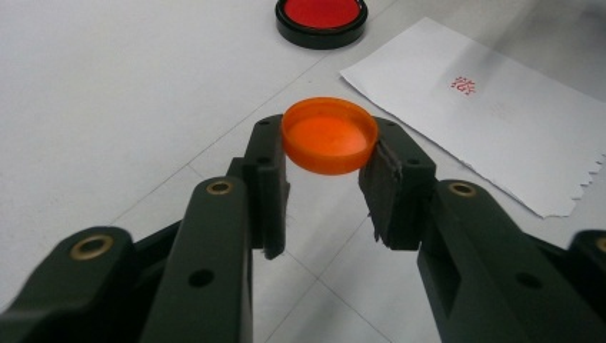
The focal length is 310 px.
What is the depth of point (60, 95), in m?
0.20
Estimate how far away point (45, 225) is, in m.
0.15
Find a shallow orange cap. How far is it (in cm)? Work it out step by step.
Pixel: (329, 127)
Edges: (282, 135), (376, 135)
Span in pixels = 376 − 282 = 94 px
True span ≈ 2.5 cm
Distance from the camera = focal length × true span / span in pixels = 310 × 2.5 / 94 = 8.2 cm
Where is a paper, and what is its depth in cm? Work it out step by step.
Pixel: (516, 125)
Edges: (394, 38), (590, 172)
Span in pixels = √((590 − 394)² + (172 − 38)²) = 237 px
True span ≈ 14.6 cm
Distance from the camera = focal length × true span / span in pixels = 310 × 14.6 / 237 = 19.1 cm
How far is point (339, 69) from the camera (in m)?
0.21
